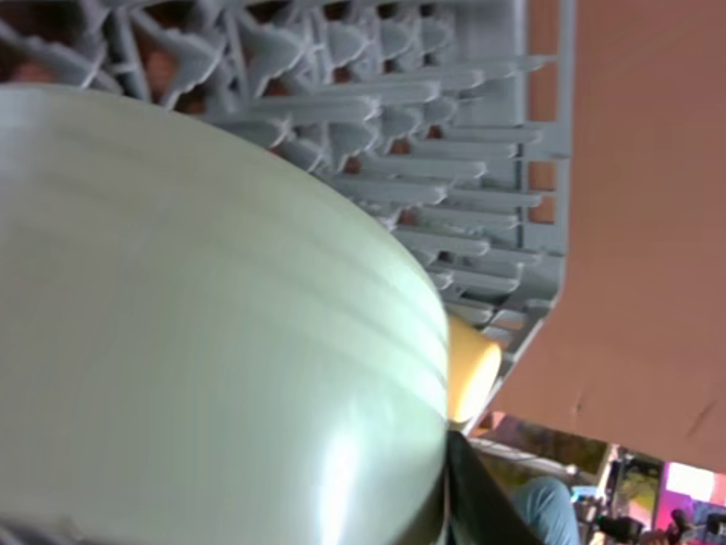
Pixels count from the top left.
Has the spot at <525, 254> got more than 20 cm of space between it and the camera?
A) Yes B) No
A)
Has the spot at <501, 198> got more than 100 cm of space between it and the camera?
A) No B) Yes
A)
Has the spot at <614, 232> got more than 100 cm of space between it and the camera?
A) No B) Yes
A)
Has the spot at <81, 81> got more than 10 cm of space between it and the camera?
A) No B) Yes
B)
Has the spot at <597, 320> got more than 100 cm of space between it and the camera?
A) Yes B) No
B)
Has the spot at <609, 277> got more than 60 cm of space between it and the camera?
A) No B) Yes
A)
